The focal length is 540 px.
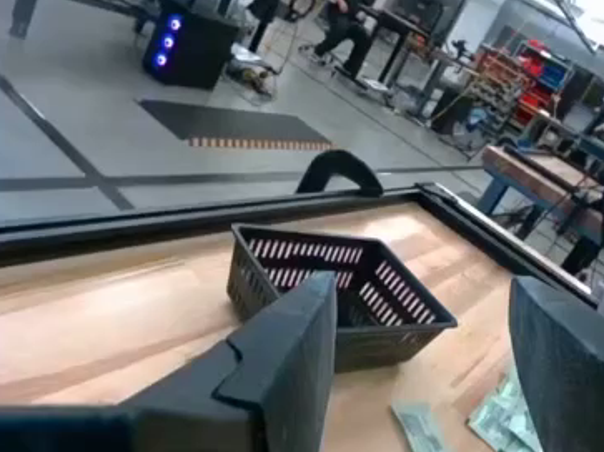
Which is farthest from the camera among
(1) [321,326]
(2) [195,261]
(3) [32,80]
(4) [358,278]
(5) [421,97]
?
(5) [421,97]

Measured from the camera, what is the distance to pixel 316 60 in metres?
4.901

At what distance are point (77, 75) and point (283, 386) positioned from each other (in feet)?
10.914

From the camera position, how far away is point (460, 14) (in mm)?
4323

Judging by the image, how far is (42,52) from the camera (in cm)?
312.3

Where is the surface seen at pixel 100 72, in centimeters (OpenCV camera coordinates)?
(-113.8, -88.6, 325.6)

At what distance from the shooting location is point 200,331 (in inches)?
14.21

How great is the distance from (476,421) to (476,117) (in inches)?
171.37

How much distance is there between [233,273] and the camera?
0.389m

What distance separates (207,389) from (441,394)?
1.247 ft

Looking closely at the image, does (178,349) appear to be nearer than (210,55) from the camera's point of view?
Yes

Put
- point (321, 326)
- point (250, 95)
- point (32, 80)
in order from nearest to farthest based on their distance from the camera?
point (321, 326)
point (32, 80)
point (250, 95)

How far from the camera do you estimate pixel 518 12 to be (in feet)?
13.633

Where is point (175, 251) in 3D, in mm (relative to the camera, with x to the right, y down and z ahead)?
(-93, 19, 424)

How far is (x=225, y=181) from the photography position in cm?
272.0

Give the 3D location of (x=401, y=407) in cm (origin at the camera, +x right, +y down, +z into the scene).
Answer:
(7.0, 12.7, 37.4)

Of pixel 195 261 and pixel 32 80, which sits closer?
pixel 195 261

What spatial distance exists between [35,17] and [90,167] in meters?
1.845

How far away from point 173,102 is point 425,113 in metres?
2.313

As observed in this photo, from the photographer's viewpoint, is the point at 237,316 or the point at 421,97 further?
the point at 421,97

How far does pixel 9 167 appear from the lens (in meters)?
2.079

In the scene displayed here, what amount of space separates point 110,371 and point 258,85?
3.868m

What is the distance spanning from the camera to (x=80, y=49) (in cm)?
344.5
